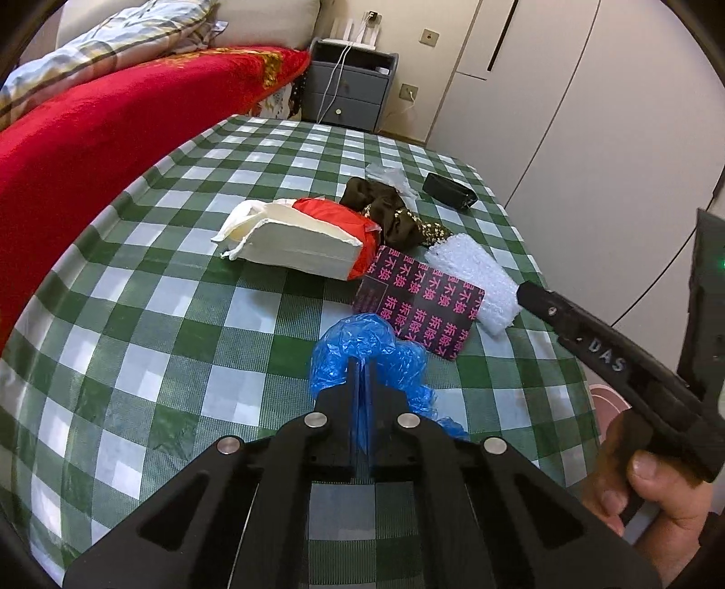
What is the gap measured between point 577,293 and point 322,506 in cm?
52.6

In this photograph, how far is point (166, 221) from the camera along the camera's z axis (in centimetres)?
19.6

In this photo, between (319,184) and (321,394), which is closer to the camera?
(321,394)

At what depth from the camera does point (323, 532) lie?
95 mm

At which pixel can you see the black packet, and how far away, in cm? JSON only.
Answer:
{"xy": [419, 306], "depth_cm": 17.7}

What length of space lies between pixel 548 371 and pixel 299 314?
0.679 feet

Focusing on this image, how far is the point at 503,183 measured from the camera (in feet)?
2.189

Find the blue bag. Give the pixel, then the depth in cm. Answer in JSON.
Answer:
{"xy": [368, 353], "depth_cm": 12.3}

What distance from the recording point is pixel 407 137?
1.330 metres

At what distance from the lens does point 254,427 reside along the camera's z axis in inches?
4.82

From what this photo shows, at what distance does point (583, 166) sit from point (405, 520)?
0.624 m

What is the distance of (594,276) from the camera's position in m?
0.367

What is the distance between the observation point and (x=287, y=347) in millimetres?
157

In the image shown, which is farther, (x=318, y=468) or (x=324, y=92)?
(x=324, y=92)

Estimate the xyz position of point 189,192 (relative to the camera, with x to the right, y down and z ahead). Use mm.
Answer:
(-174, -104, 228)

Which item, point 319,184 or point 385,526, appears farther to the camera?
point 319,184

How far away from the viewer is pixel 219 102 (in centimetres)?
34.0

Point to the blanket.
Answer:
[91,136]

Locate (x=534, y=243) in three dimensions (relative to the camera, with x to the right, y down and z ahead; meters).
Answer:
(0.389, -0.118, 0.540)

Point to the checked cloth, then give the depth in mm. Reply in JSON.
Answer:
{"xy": [181, 317], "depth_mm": 148}

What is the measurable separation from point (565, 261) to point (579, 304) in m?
0.094
